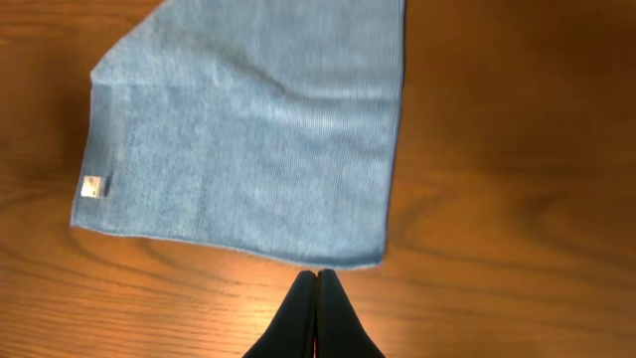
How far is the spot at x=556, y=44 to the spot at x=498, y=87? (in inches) 2.1
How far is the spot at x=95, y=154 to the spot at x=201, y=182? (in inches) 5.0
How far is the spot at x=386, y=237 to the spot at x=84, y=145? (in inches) 12.5
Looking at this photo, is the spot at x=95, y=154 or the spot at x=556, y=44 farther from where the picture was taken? spot at x=95, y=154
